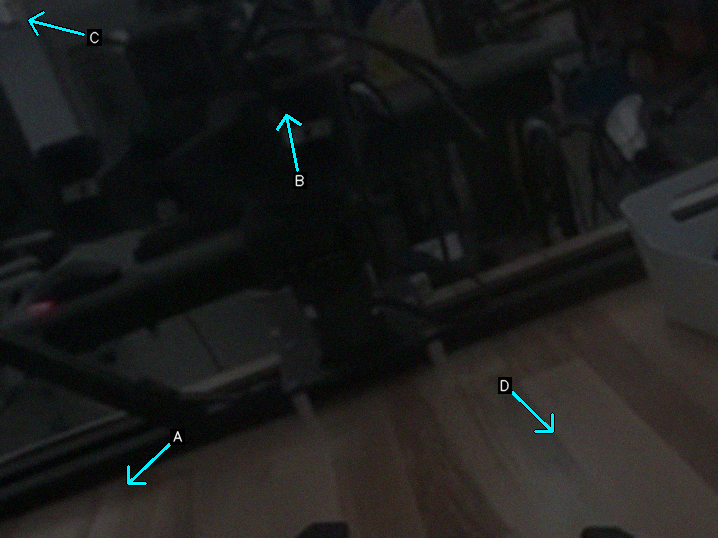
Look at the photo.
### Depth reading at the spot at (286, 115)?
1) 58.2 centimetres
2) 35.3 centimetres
1

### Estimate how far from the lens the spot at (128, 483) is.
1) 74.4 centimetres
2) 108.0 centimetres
1

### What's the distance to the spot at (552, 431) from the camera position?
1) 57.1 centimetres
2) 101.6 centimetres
1

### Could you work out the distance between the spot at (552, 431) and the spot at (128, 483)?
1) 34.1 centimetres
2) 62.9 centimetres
1

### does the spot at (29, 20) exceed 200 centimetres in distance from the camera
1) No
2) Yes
2

